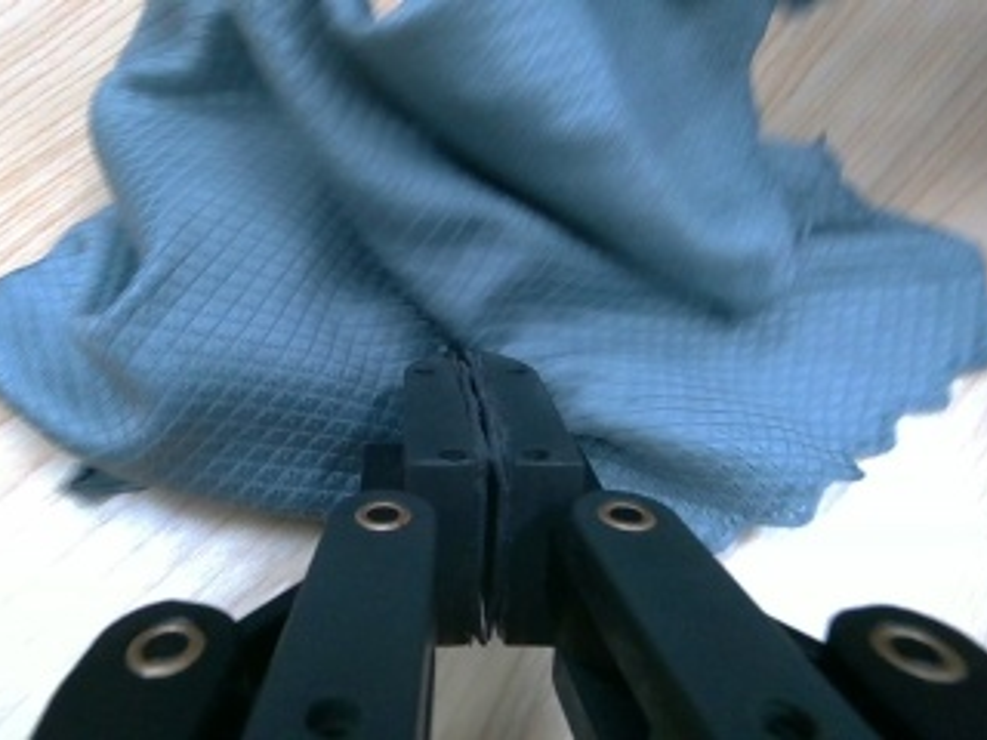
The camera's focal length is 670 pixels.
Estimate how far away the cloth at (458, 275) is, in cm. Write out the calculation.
Actual size ≈ 16.1 cm
Opposite edges: (7, 275), (985, 275)
Apparent size = 985 - 7 = 978 px
Distance from the camera = focal length · actual size / apparent size = 670 · 16.1 / 978 = 11.0 cm
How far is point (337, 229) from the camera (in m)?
0.105
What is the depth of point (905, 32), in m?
0.152
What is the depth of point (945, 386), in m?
0.114
